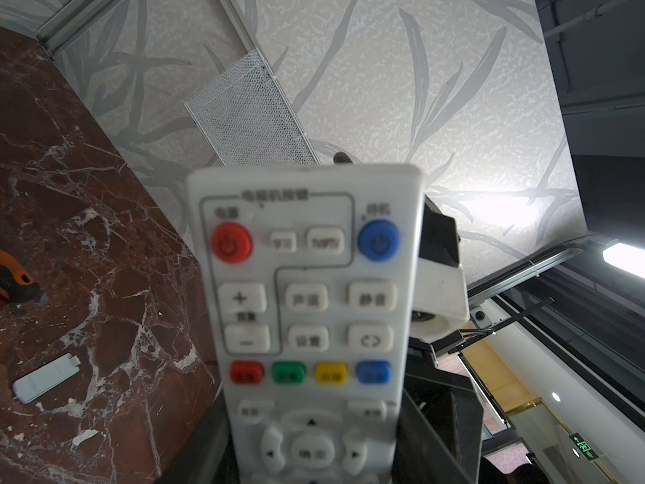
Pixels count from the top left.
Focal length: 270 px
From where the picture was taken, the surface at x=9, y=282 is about 11.4 in away.
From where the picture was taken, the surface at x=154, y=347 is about 17.6 in away.
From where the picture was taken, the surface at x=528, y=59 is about 24.9 in away.
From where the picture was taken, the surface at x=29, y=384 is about 11.1 in away.
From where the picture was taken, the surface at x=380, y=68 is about 24.9 in away.
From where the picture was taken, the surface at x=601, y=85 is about 84.6 in away.
